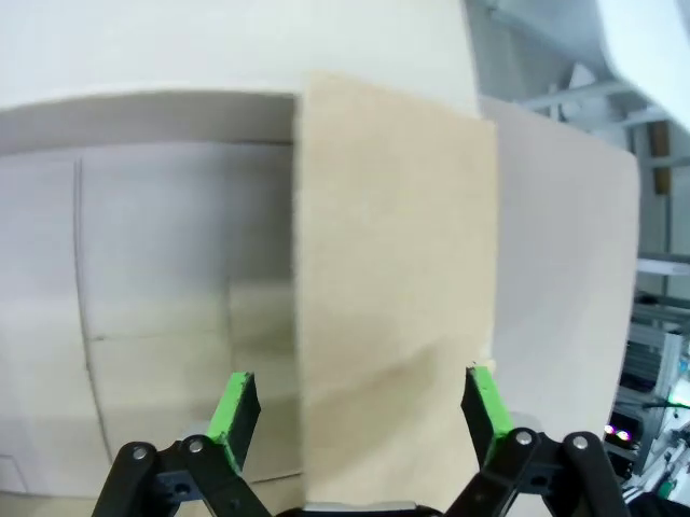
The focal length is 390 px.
Q: Would you say pixel column 587, row 311 or pixel column 140, row 238 is farther from the camera?
A: pixel column 587, row 311
Q: how far away is pixel column 617, row 176 from the camera in this shot
In cm, please. No need to be exact. Digits only.
A: 42
Q: How far is pixel column 661, row 206 from pixel column 274, row 307? In cm, please. No need to be exact. Digits only.
A: 243
Q: Which is closest to the camera between pixel column 472, row 196 and pixel column 274, row 307?
A: pixel column 472, row 196
Q: Say whether pixel column 209, row 149 is located less than 13 centimeters from the camera that shot this.
A: No
Q: Is pixel column 661, row 206 more than 85 centimeters from where the picture was taken?
A: Yes
Q: how far between pixel column 472, row 196 and pixel column 617, row 176
In cm, please. No need to be exact. Digits only.
A: 40
